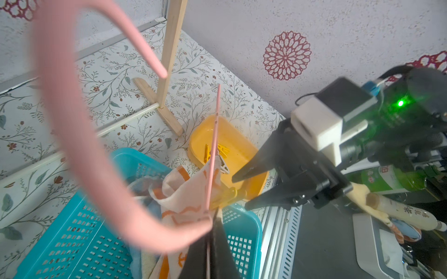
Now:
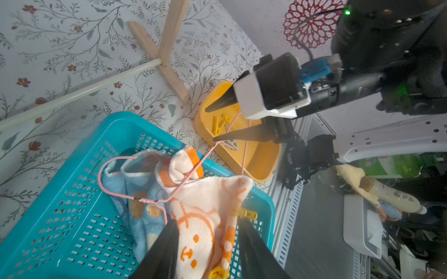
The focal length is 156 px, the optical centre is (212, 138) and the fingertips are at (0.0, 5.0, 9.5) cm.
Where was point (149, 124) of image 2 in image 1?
[144, 156]
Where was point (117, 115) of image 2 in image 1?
[119, 151]
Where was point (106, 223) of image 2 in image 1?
[109, 244]
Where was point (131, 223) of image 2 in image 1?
[129, 244]
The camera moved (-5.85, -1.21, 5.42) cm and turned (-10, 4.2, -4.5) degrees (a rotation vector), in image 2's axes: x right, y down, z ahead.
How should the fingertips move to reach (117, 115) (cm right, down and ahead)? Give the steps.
In image 1: (119, 151)
Lens distortion: small
Corrected for the turn = (119, 151) rotated by (10, -4.2, 4.5) degrees = (103, 115)
Parallax in x = 103 - 117 = -14 px
Pixels from centre = 103 - 212 = -109 px
Depth = (focal length * move right - pixels from centre * move ahead) / parallax = (156 * (-5.85) - (-109) * 5.42) / (-14) = (-912.6 - (-590.78)) / (-14) = -321.82 / (-14) = 23.0 cm
Right of the camera: about -14.0 cm
Down from the camera: about -3.1 cm
Offset = (right, down, depth) - fingertips = (-14.0, -3.1, 23.0) - (0.0, 5.0, 9.5) = (-14.0, -8.1, 13.5) cm
Between the fingers? no
